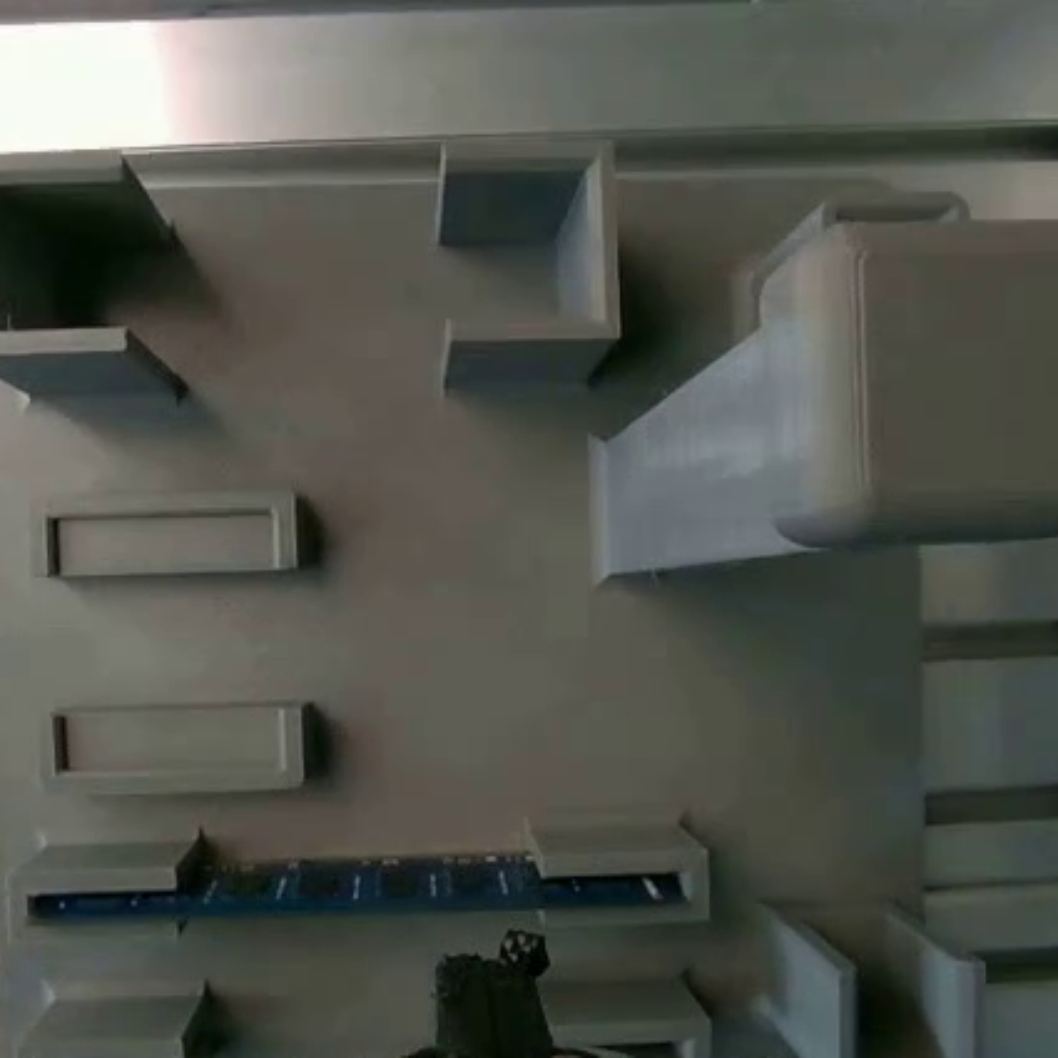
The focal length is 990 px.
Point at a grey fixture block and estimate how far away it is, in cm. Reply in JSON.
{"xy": [56, 230], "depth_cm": 20.6}
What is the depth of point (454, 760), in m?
0.23
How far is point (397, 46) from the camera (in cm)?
22.7
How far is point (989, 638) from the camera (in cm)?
23.5
